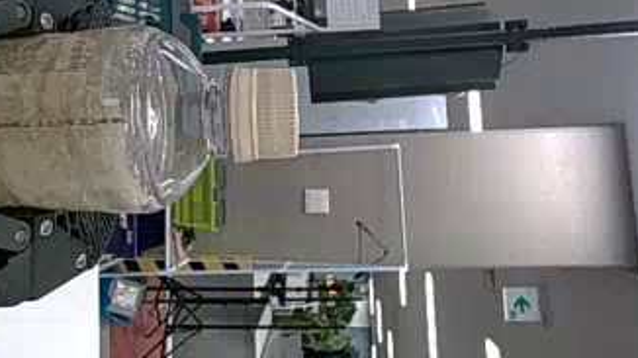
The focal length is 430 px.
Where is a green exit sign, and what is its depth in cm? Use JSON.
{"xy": [523, 304], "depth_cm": 298.1}
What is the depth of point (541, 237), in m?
2.116
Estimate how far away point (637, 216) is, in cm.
206.3
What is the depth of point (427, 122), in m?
2.308
